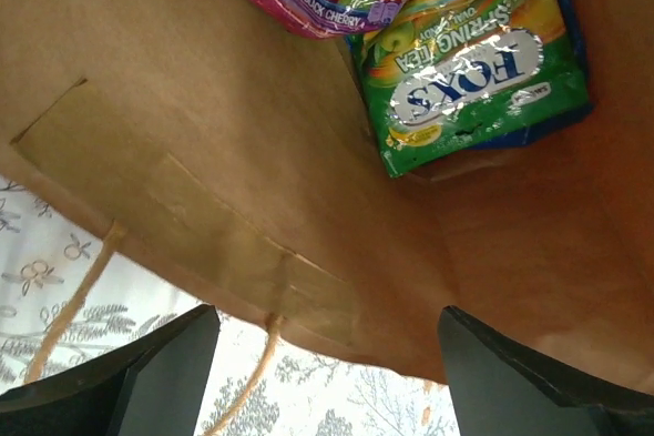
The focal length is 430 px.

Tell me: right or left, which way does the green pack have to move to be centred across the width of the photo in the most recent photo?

left

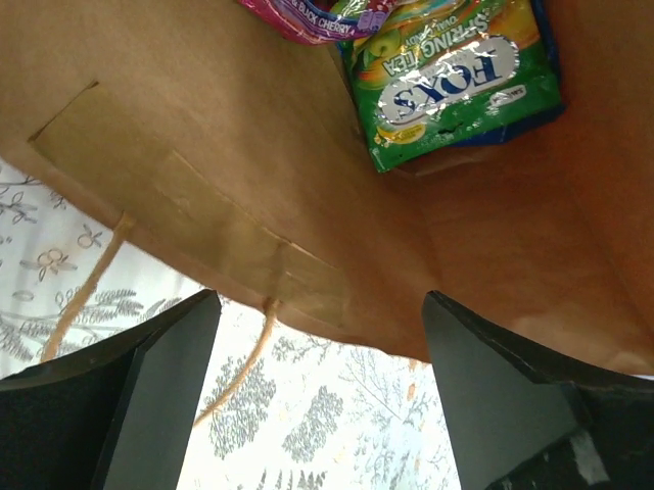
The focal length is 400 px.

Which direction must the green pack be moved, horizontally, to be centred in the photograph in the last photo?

left

